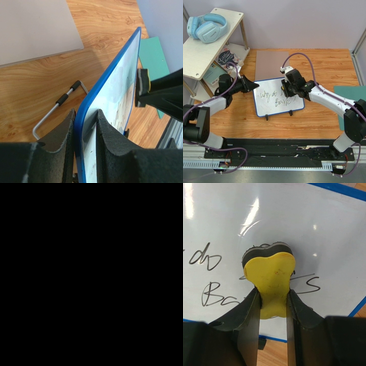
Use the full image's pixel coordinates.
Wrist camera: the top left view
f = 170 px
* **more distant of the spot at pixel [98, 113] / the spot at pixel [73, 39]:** the spot at pixel [73, 39]
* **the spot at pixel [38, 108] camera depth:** 25.8 cm
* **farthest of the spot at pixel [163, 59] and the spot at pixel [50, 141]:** the spot at pixel [163, 59]
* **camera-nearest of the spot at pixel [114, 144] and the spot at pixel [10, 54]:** the spot at pixel [114, 144]
